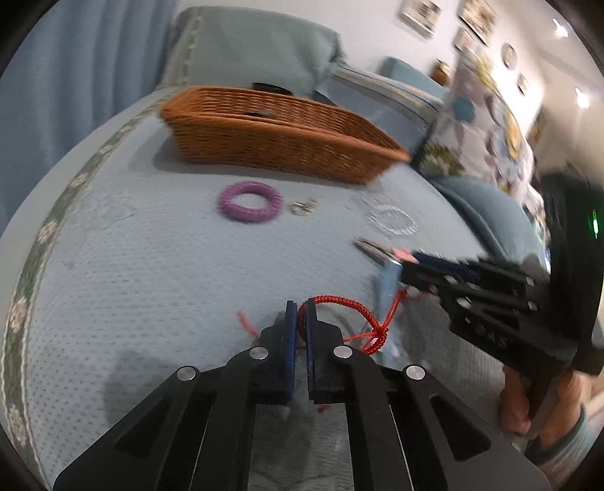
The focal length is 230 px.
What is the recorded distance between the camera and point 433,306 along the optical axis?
0.558ft

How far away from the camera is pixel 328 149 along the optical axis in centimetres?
22.2

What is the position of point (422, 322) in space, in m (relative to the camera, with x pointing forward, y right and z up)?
(0.156, 0.093, -0.056)

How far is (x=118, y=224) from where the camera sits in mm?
141

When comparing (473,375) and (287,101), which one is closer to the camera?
(473,375)

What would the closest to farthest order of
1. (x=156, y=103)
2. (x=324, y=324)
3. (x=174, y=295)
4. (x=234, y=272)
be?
(x=324, y=324)
(x=174, y=295)
(x=234, y=272)
(x=156, y=103)

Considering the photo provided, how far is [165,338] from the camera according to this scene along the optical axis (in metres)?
0.10

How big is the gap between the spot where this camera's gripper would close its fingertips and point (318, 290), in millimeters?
26

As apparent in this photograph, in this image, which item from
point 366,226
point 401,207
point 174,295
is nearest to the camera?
point 174,295

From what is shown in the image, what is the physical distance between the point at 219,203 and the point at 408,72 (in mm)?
1543

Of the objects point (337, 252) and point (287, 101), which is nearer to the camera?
point (337, 252)

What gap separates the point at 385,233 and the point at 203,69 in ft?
3.51

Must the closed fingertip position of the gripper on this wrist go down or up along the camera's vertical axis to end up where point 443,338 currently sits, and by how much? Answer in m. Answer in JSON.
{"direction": "down", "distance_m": 0.036}

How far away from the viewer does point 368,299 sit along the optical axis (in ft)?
0.52

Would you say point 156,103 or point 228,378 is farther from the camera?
point 156,103

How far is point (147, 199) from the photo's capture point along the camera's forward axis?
167 mm

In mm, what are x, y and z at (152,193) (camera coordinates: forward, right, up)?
(175, -136, 51)

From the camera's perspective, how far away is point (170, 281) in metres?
0.12

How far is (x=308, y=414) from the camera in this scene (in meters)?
0.10

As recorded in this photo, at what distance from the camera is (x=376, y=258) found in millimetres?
191

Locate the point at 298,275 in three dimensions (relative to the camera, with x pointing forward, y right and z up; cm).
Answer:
(15.6, -0.3, -1.8)

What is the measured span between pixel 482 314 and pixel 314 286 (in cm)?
10.6

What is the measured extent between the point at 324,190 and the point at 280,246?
104mm

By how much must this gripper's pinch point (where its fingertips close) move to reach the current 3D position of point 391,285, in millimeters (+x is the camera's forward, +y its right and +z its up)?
(29, 65, 9)

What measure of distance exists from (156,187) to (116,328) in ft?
0.46

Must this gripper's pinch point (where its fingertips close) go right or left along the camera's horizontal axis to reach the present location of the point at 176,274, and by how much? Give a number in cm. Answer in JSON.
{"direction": "left", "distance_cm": 7.9}

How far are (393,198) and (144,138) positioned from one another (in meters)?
0.37
